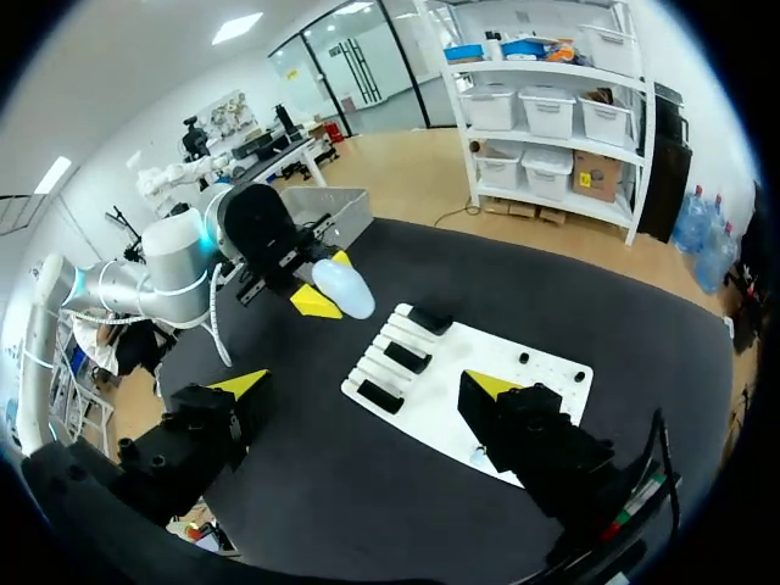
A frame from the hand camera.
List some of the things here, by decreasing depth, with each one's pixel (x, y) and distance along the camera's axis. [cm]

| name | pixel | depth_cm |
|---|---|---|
| cardboard box | [489, 204] | 160.7 |
| cardboard box | [516, 209] | 146.8 |
| white storage bin | [497, 170] | 137.4 |
| cardboard box | [546, 213] | 133.7 |
| white storage bin | [549, 170] | 108.6 |
| white storage bin | [489, 106] | 104.5 |
| white storage bin | [549, 110] | 82.2 |
| gray plastic bin | [350, 210] | 50.4 |
| white plastic board | [429, 414] | 26.8 |

